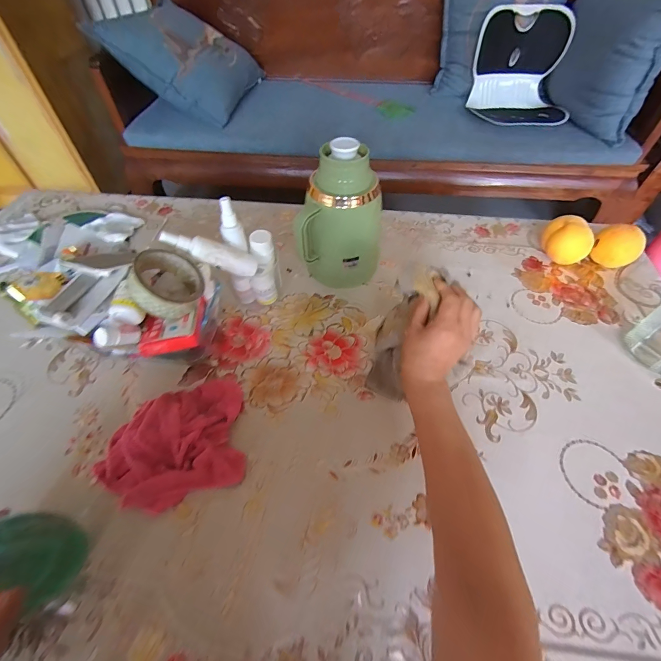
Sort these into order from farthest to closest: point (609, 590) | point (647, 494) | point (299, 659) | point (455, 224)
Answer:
point (455, 224)
point (647, 494)
point (609, 590)
point (299, 659)

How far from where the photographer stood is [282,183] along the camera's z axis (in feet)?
5.058

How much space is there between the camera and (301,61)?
168.6 cm

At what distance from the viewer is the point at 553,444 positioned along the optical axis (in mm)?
439

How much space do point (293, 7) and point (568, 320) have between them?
5.957 ft

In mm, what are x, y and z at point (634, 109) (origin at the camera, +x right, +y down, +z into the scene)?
(1015, -737, 1103)

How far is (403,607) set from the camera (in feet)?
1.112

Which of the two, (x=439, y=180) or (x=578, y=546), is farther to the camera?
(x=439, y=180)

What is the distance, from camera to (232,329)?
1.834 feet

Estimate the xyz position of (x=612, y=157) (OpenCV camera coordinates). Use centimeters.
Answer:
(102.3, -62.8, 119.9)

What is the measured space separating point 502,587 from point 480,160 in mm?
1398

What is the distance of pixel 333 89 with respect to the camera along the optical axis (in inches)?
61.59

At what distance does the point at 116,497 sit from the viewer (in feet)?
1.287

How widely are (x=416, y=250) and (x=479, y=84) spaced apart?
1196 mm

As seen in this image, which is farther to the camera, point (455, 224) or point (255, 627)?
point (455, 224)

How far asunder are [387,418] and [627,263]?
0.575m

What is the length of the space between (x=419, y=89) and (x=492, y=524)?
184.0 centimetres

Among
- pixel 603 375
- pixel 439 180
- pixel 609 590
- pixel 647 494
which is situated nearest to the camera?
pixel 609 590

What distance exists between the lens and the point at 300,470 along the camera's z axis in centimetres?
42.0

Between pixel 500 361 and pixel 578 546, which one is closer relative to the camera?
pixel 578 546

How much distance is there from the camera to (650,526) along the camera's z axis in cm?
38.4

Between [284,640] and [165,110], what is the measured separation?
163.1cm

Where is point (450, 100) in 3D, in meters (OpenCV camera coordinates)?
(0.533, -1.020, 1.467)
